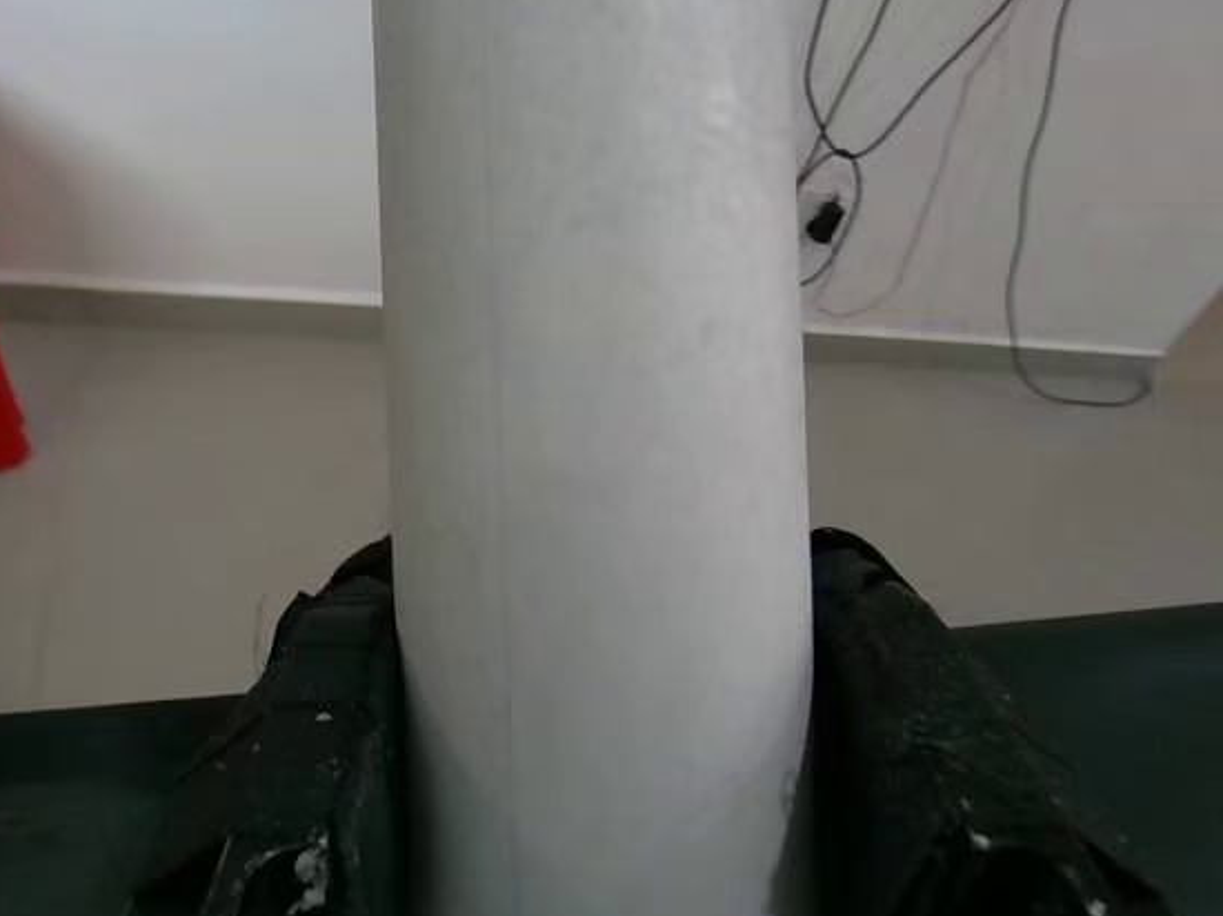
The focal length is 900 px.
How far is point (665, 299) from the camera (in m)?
0.07
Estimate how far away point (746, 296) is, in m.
0.07
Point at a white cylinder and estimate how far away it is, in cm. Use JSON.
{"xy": [588, 130], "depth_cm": 6.3}
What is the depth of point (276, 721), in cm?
6.5
